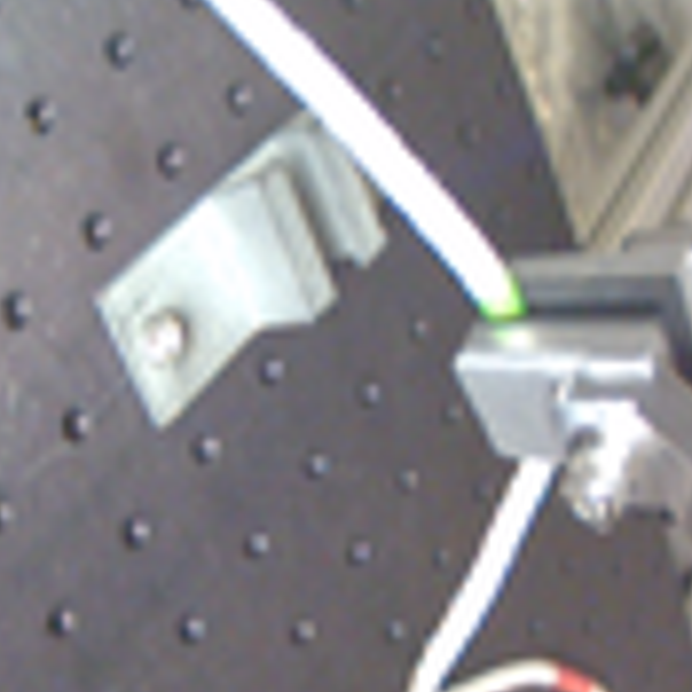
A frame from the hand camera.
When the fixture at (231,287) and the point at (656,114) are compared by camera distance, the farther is the point at (656,114).
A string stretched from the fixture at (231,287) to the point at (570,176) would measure 366 mm.
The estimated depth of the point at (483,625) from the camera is 270 mm.
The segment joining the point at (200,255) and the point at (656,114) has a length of 312 mm.
